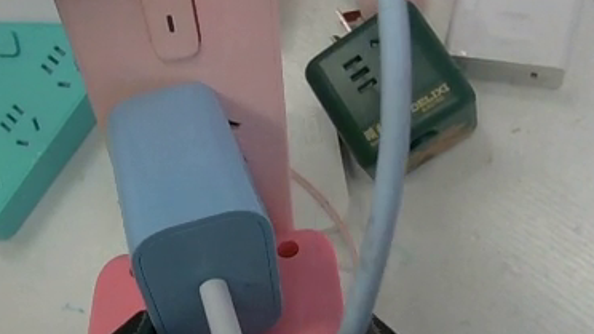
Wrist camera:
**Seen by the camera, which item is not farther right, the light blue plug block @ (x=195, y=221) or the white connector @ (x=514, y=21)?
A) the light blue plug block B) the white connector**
A

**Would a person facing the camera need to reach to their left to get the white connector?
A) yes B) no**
A

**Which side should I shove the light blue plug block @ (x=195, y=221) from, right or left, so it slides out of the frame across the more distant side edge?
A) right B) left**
B

